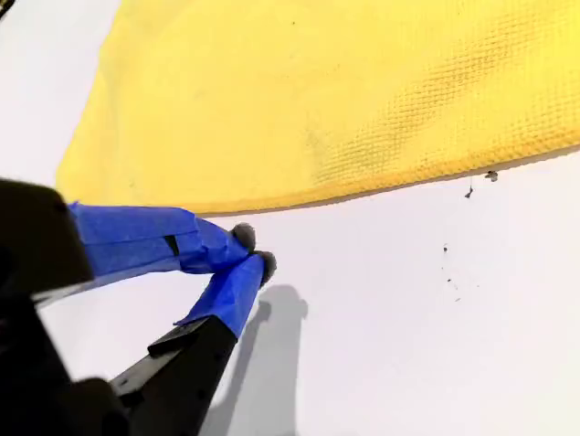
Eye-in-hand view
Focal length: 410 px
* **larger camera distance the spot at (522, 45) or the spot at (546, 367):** The spot at (522, 45)
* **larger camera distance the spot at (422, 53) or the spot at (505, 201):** The spot at (422, 53)
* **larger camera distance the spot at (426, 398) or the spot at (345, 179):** The spot at (345, 179)
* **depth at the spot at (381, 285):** 0.13 meters
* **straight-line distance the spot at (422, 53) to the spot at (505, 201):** 0.06 meters
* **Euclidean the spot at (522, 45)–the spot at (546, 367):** 0.09 meters
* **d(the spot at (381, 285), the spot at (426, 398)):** 0.03 meters
